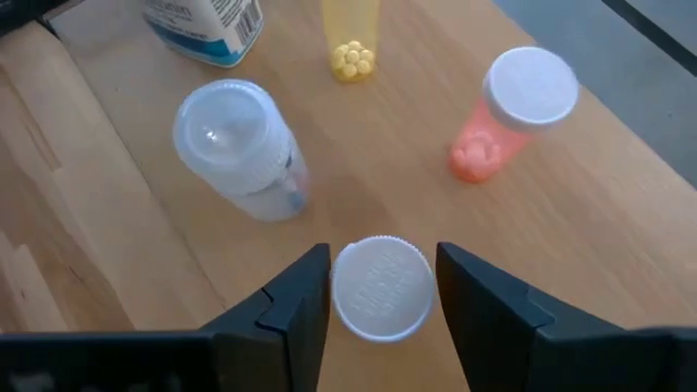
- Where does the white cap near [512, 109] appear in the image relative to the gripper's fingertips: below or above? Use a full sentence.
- In the image, the white cap near [512, 109] is above the gripper's fingertips.
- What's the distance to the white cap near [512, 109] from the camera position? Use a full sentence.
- The white cap near [512, 109] is at a depth of 101 mm.
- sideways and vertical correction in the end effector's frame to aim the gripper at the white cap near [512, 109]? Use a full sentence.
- In the gripper's own frame, pointing the fingers straight at the white cap near [512, 109] calls for a shift of 35 mm right and 44 mm up.
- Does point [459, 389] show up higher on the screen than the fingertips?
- No.
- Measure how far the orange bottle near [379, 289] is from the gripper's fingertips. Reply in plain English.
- Straight-line range from the fingertips to the orange bottle near [379, 289]: 22 mm.
